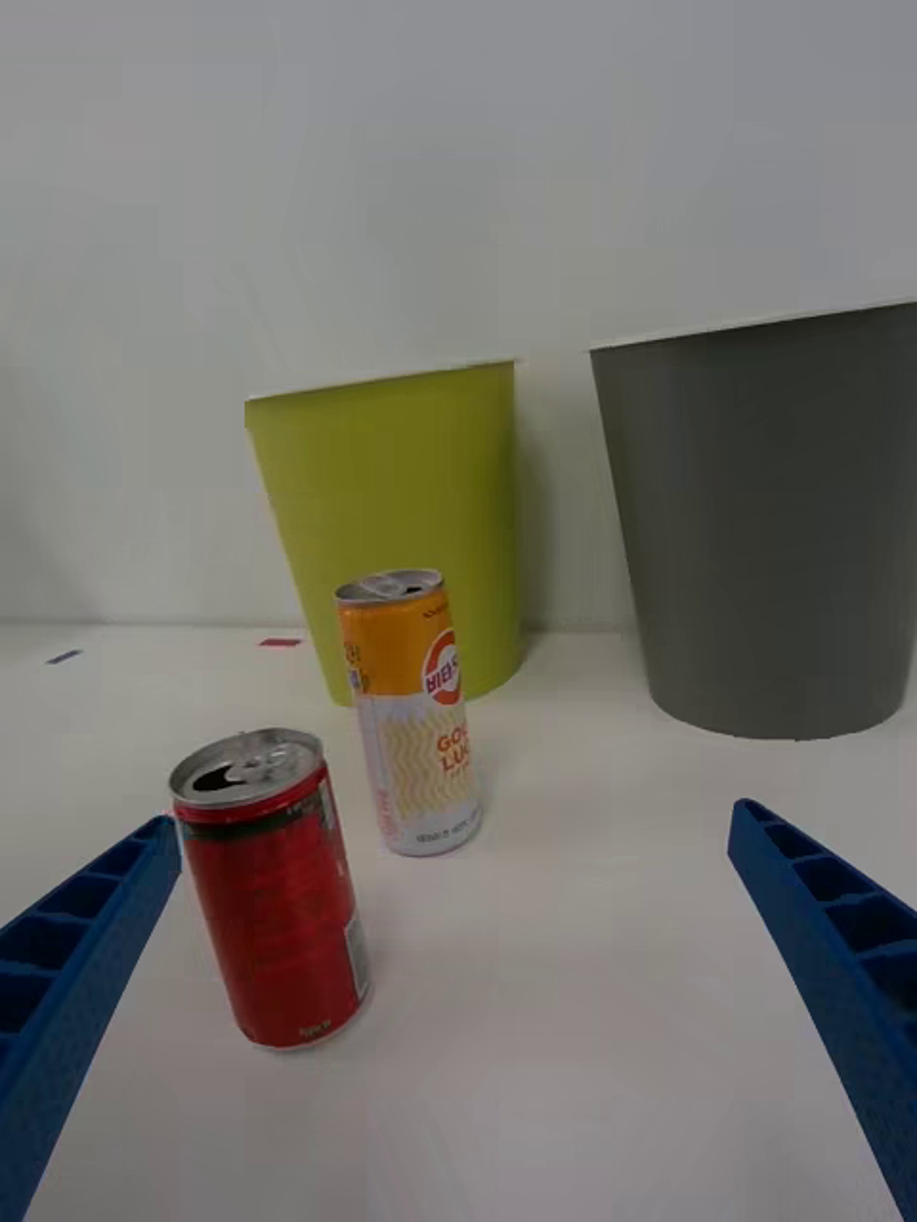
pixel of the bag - no bag in view
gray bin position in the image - (x=767, y=526)
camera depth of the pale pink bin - no pale pink bin in this image
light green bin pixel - (x=396, y=512)
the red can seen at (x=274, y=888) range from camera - 24.3 centimeters
